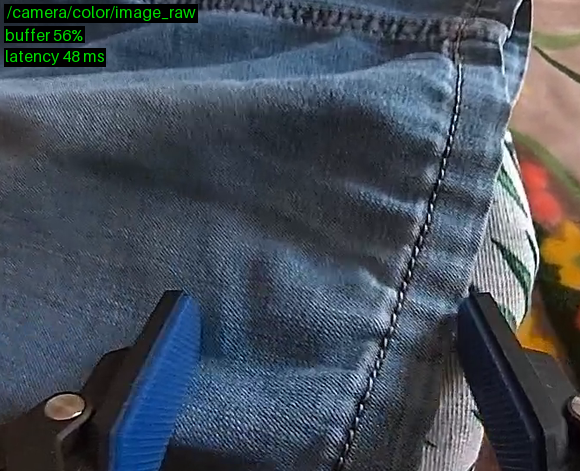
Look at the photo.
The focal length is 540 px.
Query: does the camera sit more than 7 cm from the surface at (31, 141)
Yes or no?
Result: yes
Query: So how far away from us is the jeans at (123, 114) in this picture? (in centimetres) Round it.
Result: 14 cm
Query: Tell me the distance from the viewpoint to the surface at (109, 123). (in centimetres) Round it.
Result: 14 cm
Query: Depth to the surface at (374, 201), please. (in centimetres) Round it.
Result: 13 cm
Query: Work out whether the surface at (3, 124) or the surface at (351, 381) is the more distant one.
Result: the surface at (3, 124)
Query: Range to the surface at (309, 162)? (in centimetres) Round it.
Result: 13 cm
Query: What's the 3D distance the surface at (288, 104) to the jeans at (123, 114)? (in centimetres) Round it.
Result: 4 cm
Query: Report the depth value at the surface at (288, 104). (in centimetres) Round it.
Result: 13 cm
